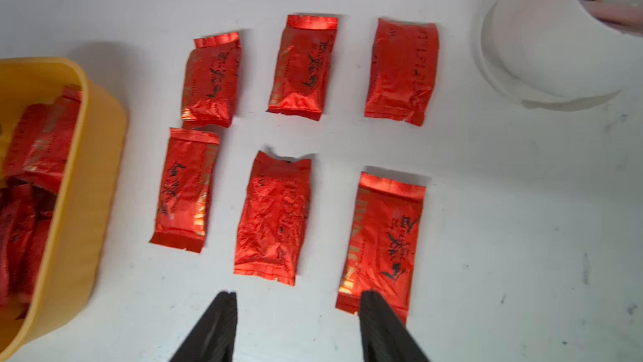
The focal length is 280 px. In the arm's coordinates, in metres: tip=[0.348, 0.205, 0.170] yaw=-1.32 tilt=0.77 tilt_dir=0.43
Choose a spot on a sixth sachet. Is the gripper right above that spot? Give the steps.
Sixth sachet: at (382, 239)
Spot straight below the gripper: (328, 261)
Gap right in the image ≈ 0.046 m
Gap up in the image ≈ 0.017 m
Image right, in the arm's axes = (cos(yaw), sin(yaw)) = (cos(-1.32), sin(-1.32)) = (0.248, -0.969)
Image up, in the arm's axes = (-sin(yaw), cos(yaw)) = (0.969, 0.248)
Move = gap right * image right + gap up * image up = 0.046 * (0.248, -0.969) + 0.017 * (0.969, 0.248) = (0.028, -0.040) m
New position = tip + move = (0.348, 0.205) + (0.028, -0.040) = (0.376, 0.165) m
Distance to move = sqrt(0.028^2 + (-0.040)^2) = 0.049 m
Lined up (within 0.02 m)? 0.049 >= 0.02, so no
